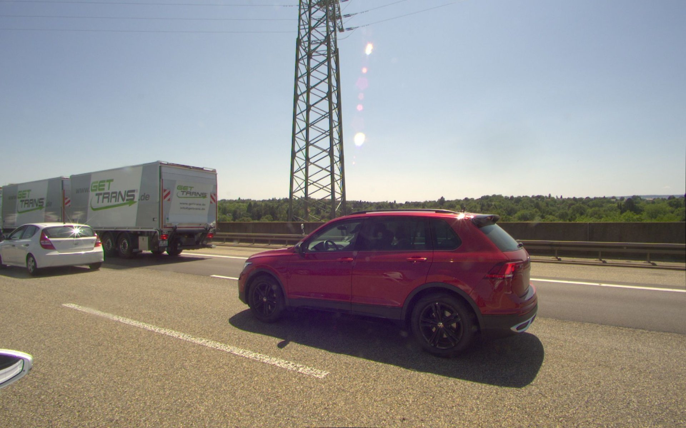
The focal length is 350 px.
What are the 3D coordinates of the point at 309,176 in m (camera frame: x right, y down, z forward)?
(-5.14, -6.47, 53.50)

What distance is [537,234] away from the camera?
14.2 meters

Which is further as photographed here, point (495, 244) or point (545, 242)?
point (545, 242)

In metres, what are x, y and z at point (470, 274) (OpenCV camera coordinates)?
(1.36, 0.55, 3.75)

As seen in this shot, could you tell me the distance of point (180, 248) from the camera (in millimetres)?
13635

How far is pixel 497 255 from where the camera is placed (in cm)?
374

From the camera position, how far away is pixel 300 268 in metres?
4.87

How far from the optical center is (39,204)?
18.8 metres

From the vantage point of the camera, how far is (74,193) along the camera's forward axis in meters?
16.8

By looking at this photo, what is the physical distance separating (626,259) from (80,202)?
893 inches

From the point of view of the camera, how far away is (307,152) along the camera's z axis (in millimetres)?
53386

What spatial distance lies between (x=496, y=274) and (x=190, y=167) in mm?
12920

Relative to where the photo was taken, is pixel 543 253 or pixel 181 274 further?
pixel 543 253

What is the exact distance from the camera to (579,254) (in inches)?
531

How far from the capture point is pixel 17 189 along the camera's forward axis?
809 inches

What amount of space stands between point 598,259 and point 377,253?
12094mm

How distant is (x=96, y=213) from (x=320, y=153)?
129 feet

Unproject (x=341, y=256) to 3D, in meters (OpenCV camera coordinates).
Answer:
(-0.02, 0.45, 4.59)

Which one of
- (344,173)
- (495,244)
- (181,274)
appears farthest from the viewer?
(344,173)

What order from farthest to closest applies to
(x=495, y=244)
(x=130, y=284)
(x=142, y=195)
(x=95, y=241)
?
1. (x=142, y=195)
2. (x=95, y=241)
3. (x=130, y=284)
4. (x=495, y=244)

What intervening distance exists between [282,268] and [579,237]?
13037 mm

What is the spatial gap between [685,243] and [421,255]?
13288mm

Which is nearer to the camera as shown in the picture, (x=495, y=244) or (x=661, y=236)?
(x=495, y=244)
